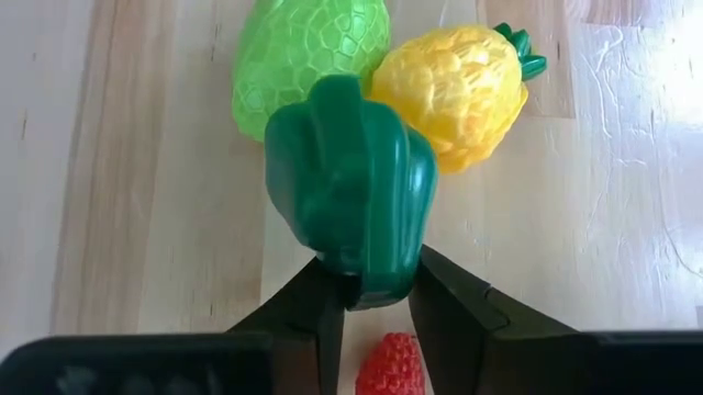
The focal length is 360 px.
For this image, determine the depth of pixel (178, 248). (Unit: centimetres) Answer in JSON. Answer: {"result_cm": 13.6}
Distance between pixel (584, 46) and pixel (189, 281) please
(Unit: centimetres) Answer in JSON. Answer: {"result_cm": 20.0}
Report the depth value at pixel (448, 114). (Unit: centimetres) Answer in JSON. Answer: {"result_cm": 10.6}
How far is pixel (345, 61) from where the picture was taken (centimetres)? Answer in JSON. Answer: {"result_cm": 11.0}
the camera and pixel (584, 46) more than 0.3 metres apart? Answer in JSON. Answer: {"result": false}
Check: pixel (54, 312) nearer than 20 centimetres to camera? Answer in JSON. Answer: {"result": true}
